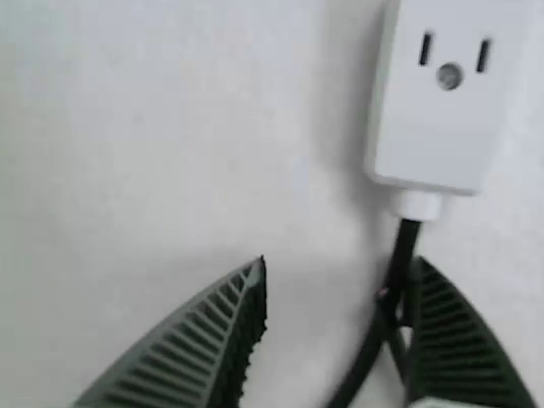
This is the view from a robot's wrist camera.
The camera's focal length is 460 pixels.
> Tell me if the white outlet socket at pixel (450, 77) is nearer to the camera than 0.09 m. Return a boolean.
false
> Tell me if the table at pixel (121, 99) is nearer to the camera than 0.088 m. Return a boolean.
false
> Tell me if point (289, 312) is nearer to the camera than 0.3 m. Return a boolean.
true
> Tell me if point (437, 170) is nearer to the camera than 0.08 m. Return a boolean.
false
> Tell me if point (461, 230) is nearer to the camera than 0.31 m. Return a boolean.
true
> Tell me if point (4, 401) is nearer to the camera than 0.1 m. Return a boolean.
false
